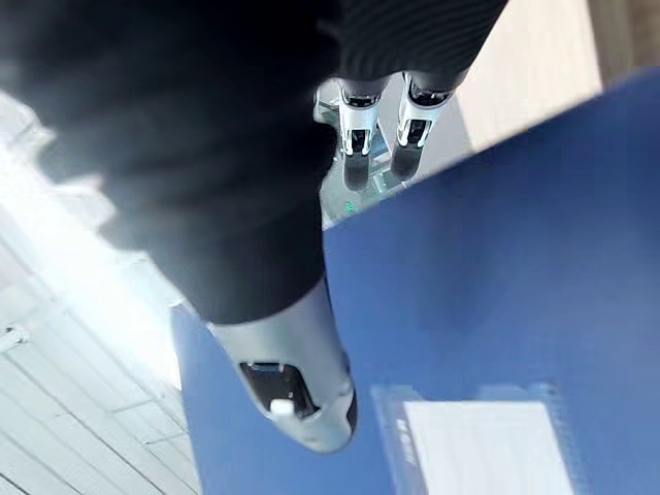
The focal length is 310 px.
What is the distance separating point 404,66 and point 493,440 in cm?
15.1

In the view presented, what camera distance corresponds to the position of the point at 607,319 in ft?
0.405

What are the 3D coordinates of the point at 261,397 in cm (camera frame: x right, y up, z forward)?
(-1.5, -3.5, 7.9)

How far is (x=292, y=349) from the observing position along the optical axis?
0.070 m

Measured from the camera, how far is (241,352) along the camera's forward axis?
0.236 feet

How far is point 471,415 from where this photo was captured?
143mm

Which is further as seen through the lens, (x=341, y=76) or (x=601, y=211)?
(x=601, y=211)

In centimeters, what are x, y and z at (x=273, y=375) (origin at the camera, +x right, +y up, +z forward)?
(-1.1, -2.8, 7.3)

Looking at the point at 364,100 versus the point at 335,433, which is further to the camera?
the point at 364,100

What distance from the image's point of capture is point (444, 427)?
0.486 ft

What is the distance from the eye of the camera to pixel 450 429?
0.147 metres

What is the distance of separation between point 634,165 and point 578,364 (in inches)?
3.22

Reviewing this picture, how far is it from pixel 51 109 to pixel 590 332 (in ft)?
0.581

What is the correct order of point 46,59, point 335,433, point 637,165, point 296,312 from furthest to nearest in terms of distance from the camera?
point 637,165
point 335,433
point 296,312
point 46,59

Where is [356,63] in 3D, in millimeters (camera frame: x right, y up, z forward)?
(9, 49, 79)

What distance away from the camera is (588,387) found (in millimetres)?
127

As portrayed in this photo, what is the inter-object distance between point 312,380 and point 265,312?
0.89 inches

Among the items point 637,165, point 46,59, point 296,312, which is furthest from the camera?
point 637,165

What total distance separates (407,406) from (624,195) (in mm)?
132

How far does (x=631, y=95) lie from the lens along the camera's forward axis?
0.121 meters

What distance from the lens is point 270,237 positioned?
0.057 m

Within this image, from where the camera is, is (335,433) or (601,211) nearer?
(335,433)

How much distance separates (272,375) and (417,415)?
117mm
